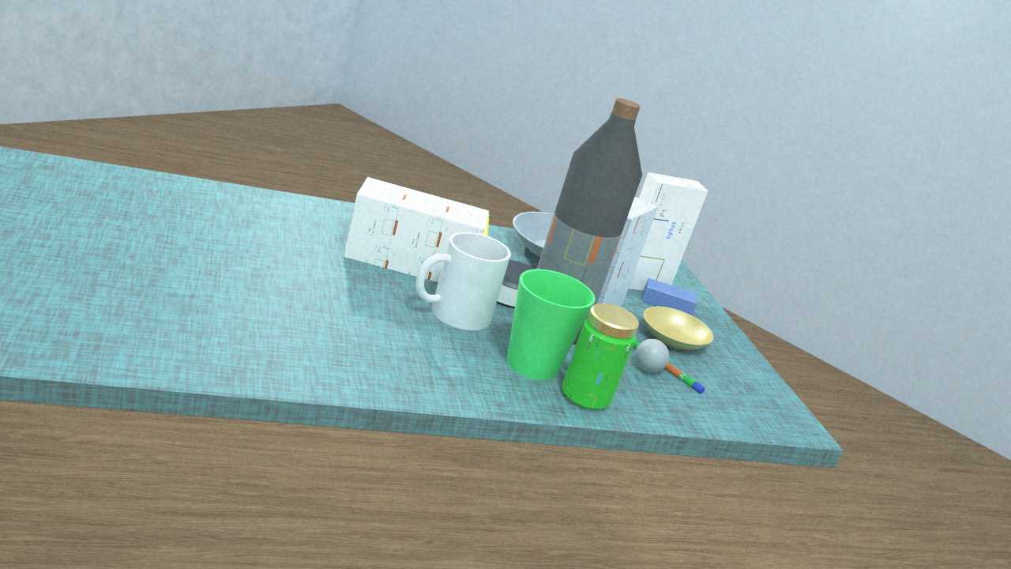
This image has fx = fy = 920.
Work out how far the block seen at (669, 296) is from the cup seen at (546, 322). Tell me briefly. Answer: Approximately 1.2 ft.
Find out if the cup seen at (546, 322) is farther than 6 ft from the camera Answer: no
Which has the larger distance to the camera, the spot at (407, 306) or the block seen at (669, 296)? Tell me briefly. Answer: the block seen at (669, 296)
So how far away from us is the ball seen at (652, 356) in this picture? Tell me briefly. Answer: Approximately 3.8 ft.
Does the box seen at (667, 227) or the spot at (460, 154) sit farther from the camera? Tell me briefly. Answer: The spot at (460, 154) is farther.
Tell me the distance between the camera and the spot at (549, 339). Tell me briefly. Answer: Estimated at 3.4 ft.
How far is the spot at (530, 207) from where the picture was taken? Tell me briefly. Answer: 13.2 ft from the camera.
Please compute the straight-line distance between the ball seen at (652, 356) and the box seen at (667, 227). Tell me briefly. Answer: Estimated: 0.9 ft.
